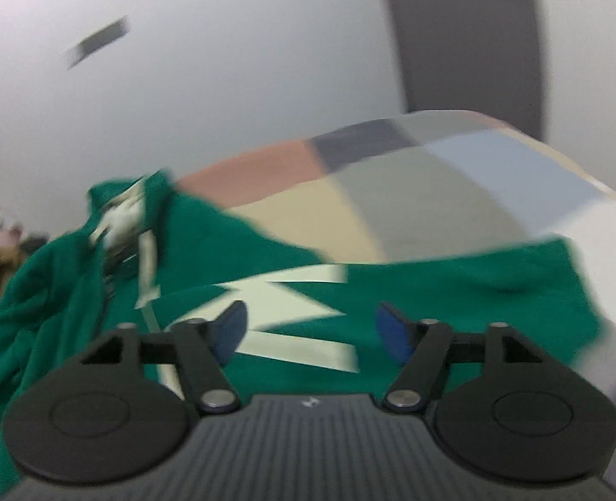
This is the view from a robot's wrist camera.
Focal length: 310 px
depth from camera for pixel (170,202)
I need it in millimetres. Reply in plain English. It's roughly 394 mm from the lens.
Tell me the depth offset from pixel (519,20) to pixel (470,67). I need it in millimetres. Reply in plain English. 358 mm behind.
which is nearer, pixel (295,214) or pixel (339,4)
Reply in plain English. That's pixel (295,214).
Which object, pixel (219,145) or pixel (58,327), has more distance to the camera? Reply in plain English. I think pixel (219,145).
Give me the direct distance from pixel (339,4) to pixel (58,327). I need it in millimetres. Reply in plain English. roughly 1671 mm
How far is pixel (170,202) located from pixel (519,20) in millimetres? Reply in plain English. My estimate is 1100 mm.
